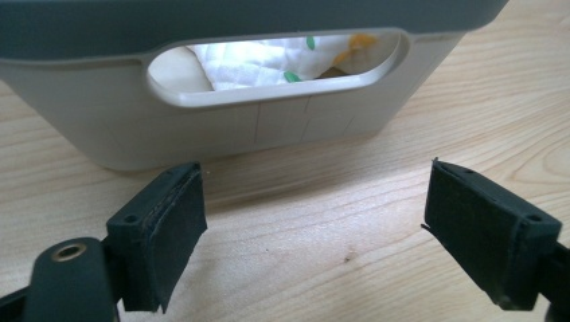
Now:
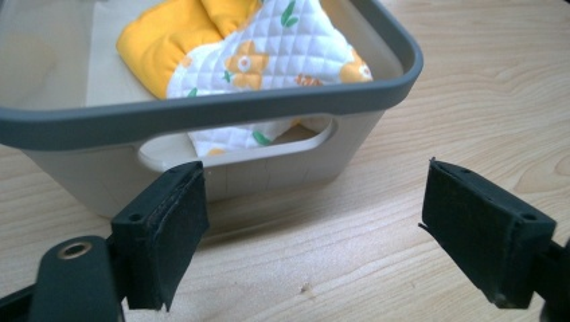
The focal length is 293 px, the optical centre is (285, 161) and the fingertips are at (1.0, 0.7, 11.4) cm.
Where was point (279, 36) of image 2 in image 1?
out of view
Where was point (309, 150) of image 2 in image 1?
[365, 87]
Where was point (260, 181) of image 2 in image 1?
[295, 130]
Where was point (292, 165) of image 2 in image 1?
[337, 109]
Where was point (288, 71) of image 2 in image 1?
out of view
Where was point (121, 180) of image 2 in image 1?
[127, 117]
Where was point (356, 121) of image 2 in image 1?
[430, 47]
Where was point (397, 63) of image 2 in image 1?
out of view
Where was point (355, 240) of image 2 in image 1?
[405, 204]
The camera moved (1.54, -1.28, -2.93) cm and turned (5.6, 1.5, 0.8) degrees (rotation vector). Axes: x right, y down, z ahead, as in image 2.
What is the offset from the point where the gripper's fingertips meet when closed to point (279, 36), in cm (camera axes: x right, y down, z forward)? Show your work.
In image 1: out of view, so can't triangulate
Depth ≈ 17.0 cm
Right of the camera = (x - centre x) · depth / focal length = (279 - 285) · 17.0 / 293 = -0.3 cm
Down from the camera = (y - centre y) · depth / focal length = (36 - 161) · 17.0 / 293 = -7.3 cm
Offset = (right, down, depth) - fingertips = (-0.3, -7.3, 17.0) - (1.0, 0.7, 11.4) = (-1.3, -8.0, 5.6) cm
If I closed now, would that point be between the fingertips? no
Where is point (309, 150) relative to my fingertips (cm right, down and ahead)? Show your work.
In image 1: (365, 87)
Lens distortion: small
Without the rotation = (365, 87) rotated by (-5.6, -1.5, -0.8) degrees = (355, 116)
Disparity in x = 355 - 309 = 46 px
Pixels from centre = 355 - 285 = 70 px
Depth = (focal length · move right - pixels from centre · move ahead) / disparity = (293 · 1.54 - 70 · (-2.93)) / 46 = (451.22 - (-205.1)) / 46 = 656.32 / 46 = 14.3 cm
Right of the camera = (x - centre x) · depth / focal length = (309 - 285) · 14.3 / 293 = 1.2 cm
Down from the camera = (y - centre y) · depth / focal length = (150 - 161) · 14.3 / 293 = -0.5 cm
Offset = (right, down, depth) - fingertips = (1.2, -0.5, 14.3) - (1.0, 0.7, 11.4) = (0.2, -1.2, 2.9) cm
If I closed now, would that point be between the fingertips? no
